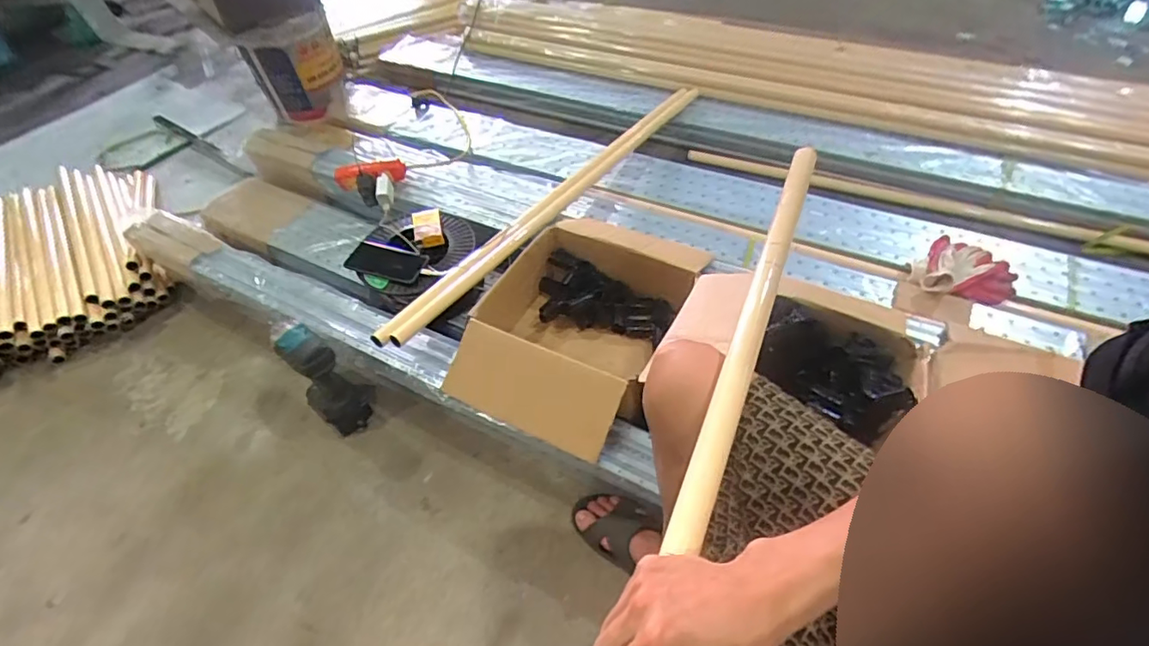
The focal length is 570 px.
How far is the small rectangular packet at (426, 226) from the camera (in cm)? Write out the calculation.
Opposite edges: (423, 210), (430, 248)
True size across the view ≈ 7.9 cm
Apparent size = √((430 − 423)² + (248 − 210)²) = 39 px
Depth = focal length × true size / apparent size = 570 × 7.9 / 39 = 115.5 cm
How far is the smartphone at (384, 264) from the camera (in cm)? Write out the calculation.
Opposite edges: (350, 253), (420, 273)
True size across the view ≈ 14.4 cm
Apparent size = √((420 − 350)² + (273 − 253)²) = 73 px
Depth = focal length × true size / apparent size = 570 × 14.4 / 73 = 112.4 cm
